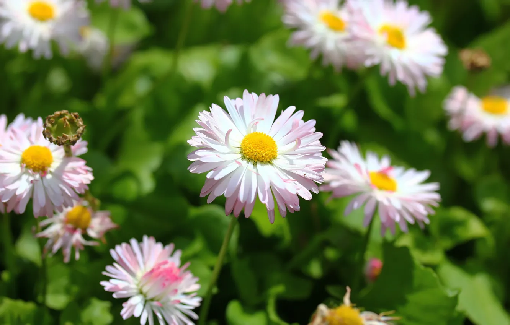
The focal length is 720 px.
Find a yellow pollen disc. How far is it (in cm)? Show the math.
Location: (259, 147)
Edges: (241, 142), (277, 153)
Size in pixels = √((277 - 241)² + (153 - 142)²) = 38 px
Physical size ≈ 1.0 cm
Distance from the camera = focal length × physical size / size in pixels = 720 × 1.0 / 38 = 18.9 cm
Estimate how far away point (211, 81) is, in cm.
30.2
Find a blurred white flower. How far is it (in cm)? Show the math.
Location: (380, 188)
Edges: (327, 164), (434, 212)
Size in pixels = √((434 - 327)² + (212 - 164)²) = 117 px
Physical size ≈ 3.8 cm
Distance from the camera = focal length × physical size / size in pixels = 720 × 3.8 / 117 = 23.4 cm
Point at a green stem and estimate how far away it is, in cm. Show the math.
Location: (362, 257)
Edges: (355, 291), (374, 216)
Size in pixels = √((374 - 355)² + (291 - 216)²) = 77 px
Physical size ≈ 2.6 cm
Distance from the camera = focal length × physical size / size in pixels = 720 × 2.6 / 77 = 24.3 cm
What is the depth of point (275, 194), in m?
0.19
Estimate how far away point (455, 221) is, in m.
0.28
